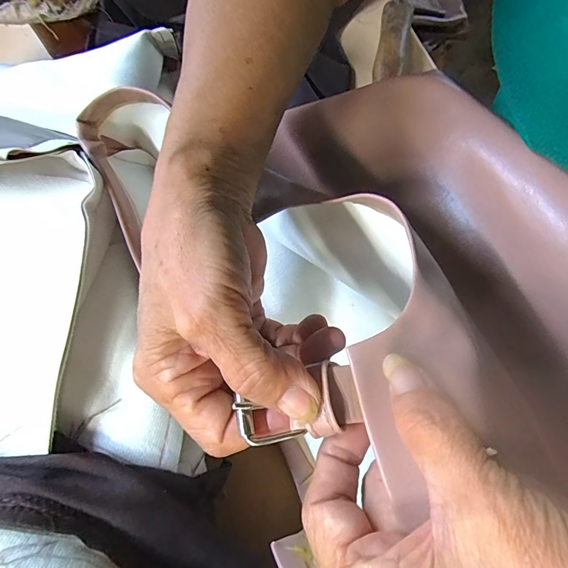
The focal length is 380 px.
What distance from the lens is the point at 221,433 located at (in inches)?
5.47

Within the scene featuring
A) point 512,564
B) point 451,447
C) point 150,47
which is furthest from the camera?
point 150,47

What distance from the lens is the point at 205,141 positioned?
0.499ft

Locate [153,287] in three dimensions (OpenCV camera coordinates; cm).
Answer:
(-4.6, 0.1, 13.2)

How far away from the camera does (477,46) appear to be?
1451 millimetres

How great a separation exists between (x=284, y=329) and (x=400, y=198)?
0.144 metres

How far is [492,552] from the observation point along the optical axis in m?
0.085

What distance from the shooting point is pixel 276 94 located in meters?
0.178

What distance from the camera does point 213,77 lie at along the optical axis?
162 mm

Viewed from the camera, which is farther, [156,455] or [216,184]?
[156,455]

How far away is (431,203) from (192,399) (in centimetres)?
20.5

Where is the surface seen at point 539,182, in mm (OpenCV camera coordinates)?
(149, -60, 215)

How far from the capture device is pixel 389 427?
0.412 ft

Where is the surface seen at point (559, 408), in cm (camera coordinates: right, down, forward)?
(14.5, 6.5, 19.9)

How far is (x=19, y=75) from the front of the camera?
279 mm

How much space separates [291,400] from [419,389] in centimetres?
4.2

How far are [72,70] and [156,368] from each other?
0.899 ft

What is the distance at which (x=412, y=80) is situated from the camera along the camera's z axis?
0.882 feet

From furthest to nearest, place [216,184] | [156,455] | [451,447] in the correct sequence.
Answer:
[156,455], [216,184], [451,447]

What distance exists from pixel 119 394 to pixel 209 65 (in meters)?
0.160

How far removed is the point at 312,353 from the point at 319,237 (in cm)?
9.0

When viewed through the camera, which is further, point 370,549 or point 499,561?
point 370,549

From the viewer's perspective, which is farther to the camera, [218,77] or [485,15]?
[485,15]
